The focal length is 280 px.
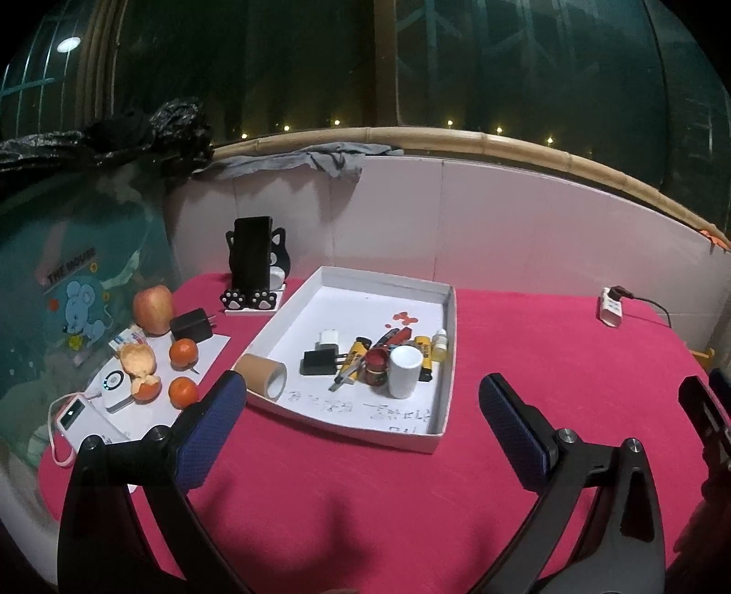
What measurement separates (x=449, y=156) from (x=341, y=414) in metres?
0.45

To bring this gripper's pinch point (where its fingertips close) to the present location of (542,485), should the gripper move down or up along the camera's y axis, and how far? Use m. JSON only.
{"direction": "down", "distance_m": 0.017}

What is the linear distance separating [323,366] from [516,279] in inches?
16.57

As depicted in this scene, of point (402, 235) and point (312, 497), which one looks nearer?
point (312, 497)

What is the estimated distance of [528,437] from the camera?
6.6cm

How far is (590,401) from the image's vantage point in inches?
10.81

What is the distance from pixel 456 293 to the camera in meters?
0.52

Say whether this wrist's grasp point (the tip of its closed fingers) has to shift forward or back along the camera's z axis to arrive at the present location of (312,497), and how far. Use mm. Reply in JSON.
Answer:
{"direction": "forward", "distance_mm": 83}

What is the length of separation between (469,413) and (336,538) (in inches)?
8.00

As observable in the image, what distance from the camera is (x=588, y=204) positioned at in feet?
1.34

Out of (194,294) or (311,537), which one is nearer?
(311,537)

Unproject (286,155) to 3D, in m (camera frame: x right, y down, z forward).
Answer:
(-0.136, -0.257, 0.447)

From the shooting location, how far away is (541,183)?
41.2cm

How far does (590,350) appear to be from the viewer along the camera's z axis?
358mm

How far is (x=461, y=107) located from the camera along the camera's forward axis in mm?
532

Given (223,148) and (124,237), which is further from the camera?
(223,148)

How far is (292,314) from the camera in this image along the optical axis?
437mm

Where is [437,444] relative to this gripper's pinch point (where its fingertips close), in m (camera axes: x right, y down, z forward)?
(0.074, 0.107, 0.111)

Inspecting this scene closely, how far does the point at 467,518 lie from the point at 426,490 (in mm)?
52

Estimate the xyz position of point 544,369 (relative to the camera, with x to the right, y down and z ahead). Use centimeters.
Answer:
(26.7, 10.4, 33.9)

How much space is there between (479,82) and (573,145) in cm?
31.3

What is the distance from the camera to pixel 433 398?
12.52 inches

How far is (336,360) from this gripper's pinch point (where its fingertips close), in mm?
232

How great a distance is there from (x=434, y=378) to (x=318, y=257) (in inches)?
12.61

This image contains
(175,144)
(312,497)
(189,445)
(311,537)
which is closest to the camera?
(189,445)

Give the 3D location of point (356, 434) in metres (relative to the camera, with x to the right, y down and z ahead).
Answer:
(-0.006, 0.133, 0.255)

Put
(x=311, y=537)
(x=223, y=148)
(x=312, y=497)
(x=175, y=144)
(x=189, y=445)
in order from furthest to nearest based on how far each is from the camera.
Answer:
1. (x=223, y=148)
2. (x=175, y=144)
3. (x=312, y=497)
4. (x=311, y=537)
5. (x=189, y=445)
